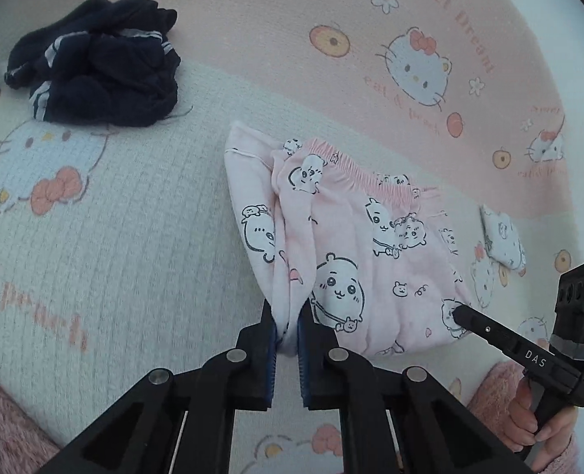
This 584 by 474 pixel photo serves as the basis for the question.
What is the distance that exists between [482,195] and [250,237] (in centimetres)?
55.5

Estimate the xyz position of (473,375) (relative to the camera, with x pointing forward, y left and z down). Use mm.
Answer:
(257, -263, 198)

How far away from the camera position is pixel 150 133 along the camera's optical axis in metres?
0.168

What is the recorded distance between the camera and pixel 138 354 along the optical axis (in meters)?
0.120

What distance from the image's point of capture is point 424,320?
15.6 centimetres

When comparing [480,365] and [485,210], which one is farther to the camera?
[485,210]

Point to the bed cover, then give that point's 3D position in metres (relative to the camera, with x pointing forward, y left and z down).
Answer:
[125, 234], at (0.139, 0.107, -0.002)

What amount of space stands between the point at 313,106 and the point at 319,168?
0.149 metres

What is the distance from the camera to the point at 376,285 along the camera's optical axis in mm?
148

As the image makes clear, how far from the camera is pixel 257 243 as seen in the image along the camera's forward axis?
0.392 feet

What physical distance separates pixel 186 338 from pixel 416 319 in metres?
0.150

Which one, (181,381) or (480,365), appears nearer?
(181,381)

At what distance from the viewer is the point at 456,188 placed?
0.381m

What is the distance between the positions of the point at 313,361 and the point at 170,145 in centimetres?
17.8

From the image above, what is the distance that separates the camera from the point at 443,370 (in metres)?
0.230

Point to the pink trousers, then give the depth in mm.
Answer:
(356,255), 144 mm

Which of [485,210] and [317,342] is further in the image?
[485,210]

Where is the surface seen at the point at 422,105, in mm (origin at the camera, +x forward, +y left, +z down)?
(395, -250, -250)

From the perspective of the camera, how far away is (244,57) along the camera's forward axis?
0.807 feet
